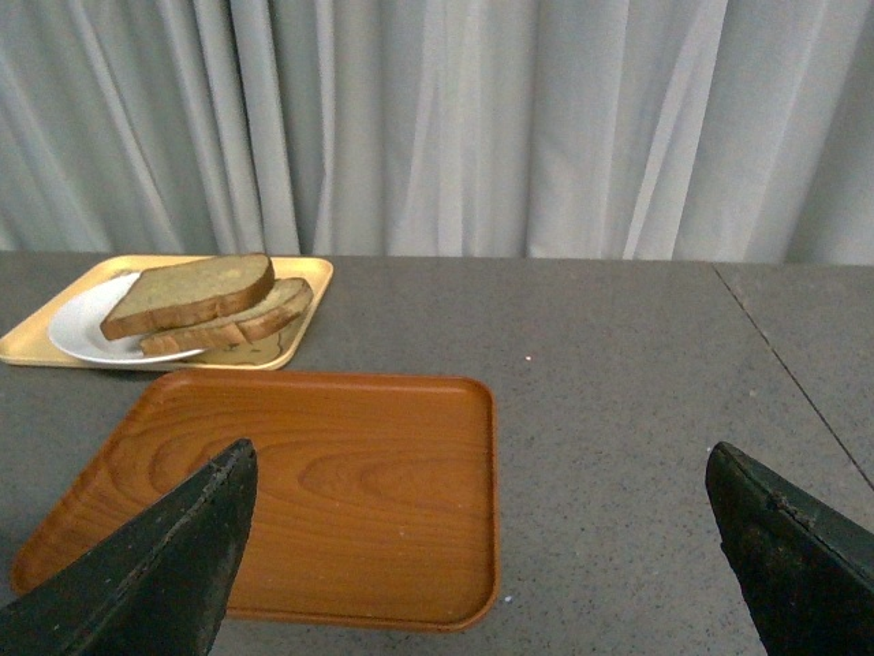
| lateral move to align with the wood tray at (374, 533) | left 0.051 meters |
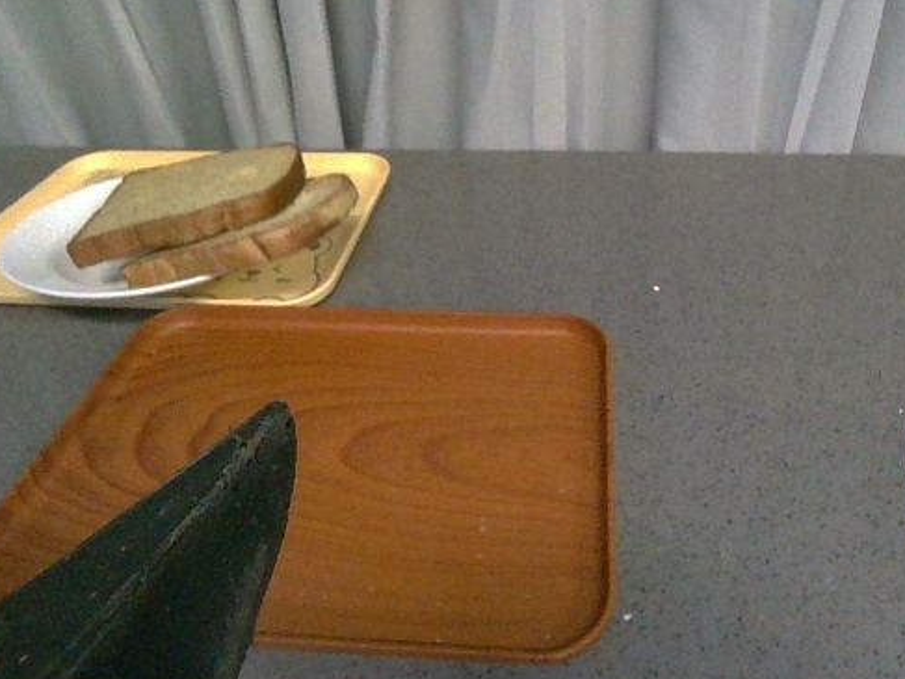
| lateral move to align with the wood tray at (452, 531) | left 0.052 meters |
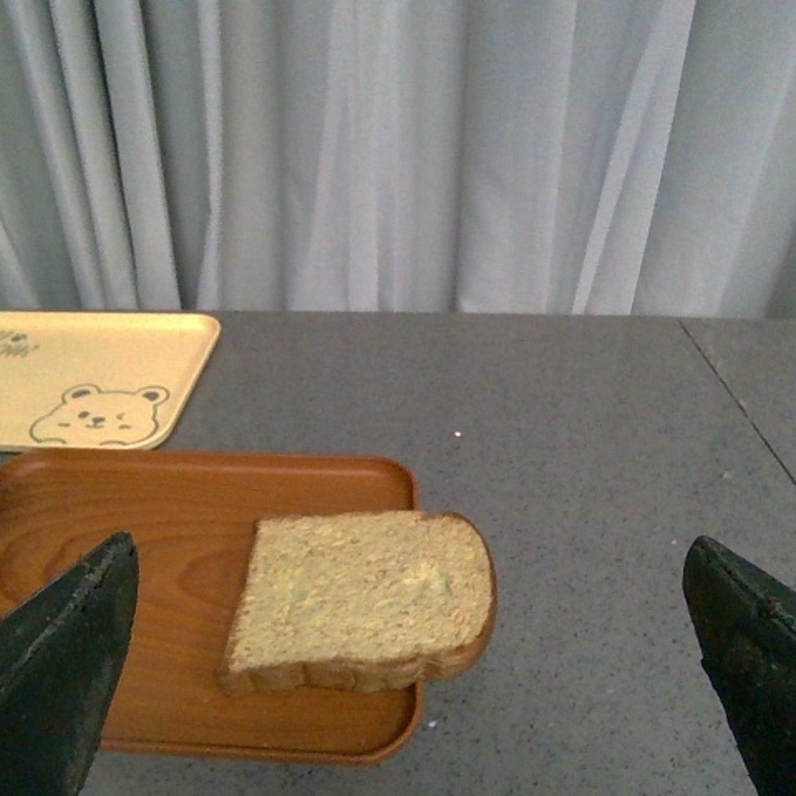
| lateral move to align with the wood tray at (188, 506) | left 0.128 meters |
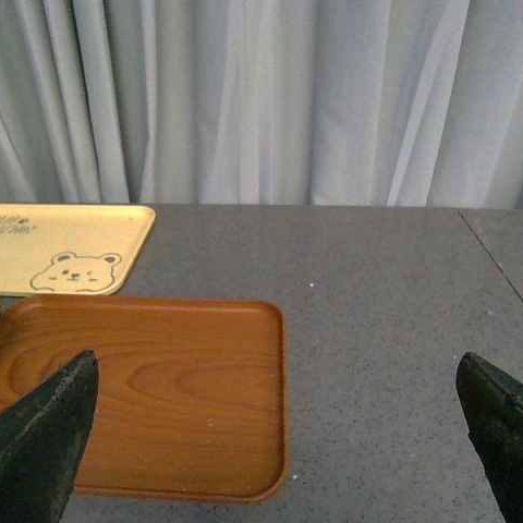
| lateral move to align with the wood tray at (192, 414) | left 0.052 meters |
